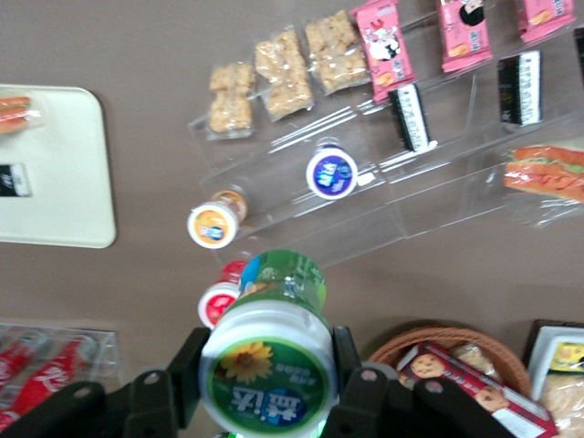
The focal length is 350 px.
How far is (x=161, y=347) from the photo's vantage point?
2.237 feet

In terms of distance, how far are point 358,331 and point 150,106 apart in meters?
0.521

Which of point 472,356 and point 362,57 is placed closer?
point 362,57

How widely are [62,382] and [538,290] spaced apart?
86.3 centimetres

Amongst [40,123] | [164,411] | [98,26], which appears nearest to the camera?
[164,411]

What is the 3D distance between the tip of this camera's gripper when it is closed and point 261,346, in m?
0.025

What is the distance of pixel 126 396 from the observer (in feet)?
0.323

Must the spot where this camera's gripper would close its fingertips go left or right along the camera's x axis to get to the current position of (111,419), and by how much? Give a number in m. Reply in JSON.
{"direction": "left", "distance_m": 0.041}

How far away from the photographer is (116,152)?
1.894ft

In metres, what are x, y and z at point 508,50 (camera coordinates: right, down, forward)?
(0.297, -0.236, 0.486)

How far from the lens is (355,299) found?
620 mm

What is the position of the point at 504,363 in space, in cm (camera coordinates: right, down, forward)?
(34.5, 23.9, 57.7)

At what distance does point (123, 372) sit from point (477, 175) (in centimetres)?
75.5

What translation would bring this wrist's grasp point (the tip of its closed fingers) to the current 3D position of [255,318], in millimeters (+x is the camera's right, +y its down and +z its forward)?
(-6, -15, -20)

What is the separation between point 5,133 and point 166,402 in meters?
0.692

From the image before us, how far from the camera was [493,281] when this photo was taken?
0.590 metres

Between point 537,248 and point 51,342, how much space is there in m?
0.907

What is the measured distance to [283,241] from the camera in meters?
0.596

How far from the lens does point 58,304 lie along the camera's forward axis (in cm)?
67.2

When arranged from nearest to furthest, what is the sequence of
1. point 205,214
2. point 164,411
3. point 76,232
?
1. point 164,411
2. point 205,214
3. point 76,232

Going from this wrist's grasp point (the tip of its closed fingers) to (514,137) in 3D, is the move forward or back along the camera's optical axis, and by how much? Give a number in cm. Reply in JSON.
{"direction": "forward", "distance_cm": 24.0}

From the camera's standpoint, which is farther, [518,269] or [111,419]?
[518,269]

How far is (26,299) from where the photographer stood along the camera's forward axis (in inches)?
26.56

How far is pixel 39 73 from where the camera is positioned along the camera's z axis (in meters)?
0.550

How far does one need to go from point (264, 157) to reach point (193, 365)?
461mm

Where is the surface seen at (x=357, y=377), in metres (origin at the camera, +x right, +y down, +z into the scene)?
(0.018, 0.047, 0.105)

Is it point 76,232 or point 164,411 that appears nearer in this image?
point 164,411
